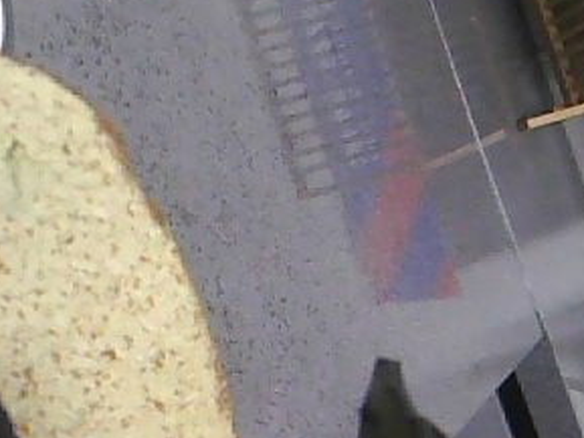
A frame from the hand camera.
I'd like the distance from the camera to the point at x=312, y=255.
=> 52.4 cm
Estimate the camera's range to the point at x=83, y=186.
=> 23.7 cm
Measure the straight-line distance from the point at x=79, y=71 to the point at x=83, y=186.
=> 14.8 cm
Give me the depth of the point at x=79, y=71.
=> 37.3 cm
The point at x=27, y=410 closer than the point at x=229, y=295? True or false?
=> True
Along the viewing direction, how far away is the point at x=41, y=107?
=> 23.6 cm
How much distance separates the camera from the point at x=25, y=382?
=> 19.5 cm
